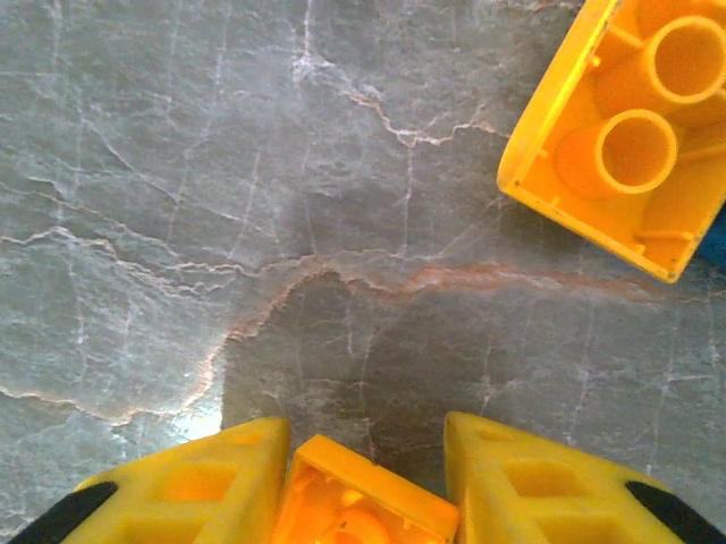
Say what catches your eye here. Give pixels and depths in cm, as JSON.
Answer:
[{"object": "yellow brick", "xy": [369, 513], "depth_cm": 8.2}]

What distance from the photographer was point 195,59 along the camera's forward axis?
3.53 inches

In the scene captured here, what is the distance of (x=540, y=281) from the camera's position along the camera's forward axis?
9.4 centimetres

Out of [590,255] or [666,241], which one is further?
[590,255]

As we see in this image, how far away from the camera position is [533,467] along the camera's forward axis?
0.231 feet

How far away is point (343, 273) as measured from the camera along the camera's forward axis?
94mm

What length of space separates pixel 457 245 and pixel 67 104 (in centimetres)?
8.6

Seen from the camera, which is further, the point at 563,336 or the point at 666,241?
the point at 563,336

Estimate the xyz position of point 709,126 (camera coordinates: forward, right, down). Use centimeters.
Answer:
(7.7, 6.0, -2.5)

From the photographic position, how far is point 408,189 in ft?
0.302

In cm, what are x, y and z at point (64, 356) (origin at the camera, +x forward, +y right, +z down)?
(9.5, -6.6, 1.9)

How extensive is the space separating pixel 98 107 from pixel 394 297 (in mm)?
73

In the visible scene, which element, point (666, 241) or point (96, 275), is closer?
point (666, 241)

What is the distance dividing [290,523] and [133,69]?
95 millimetres

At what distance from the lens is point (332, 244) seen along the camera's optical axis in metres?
0.093

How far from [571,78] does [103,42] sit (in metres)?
0.089

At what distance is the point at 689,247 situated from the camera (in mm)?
70

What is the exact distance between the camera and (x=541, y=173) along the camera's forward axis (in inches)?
3.21
